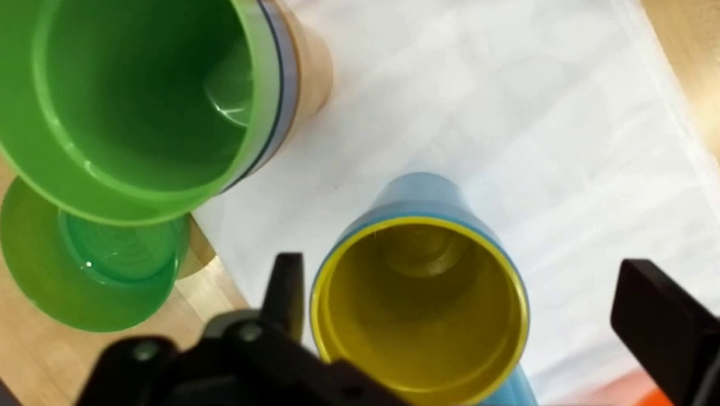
- The surface at (63, 180) is how far from the camera in cm?
- 18.9 cm
- Work out how far the white cloth at (482, 77) is from the camera's viewpoint. Report lengths in cm.
- 35.2 cm
- Could you check which is nearer to the camera, the surface at (281, 98) or the yellow cup at (420, 325)?
- the surface at (281, 98)
- Which of the surface at (337, 328) and the surface at (428, 220) is at the front, depth-wise?
- the surface at (428, 220)
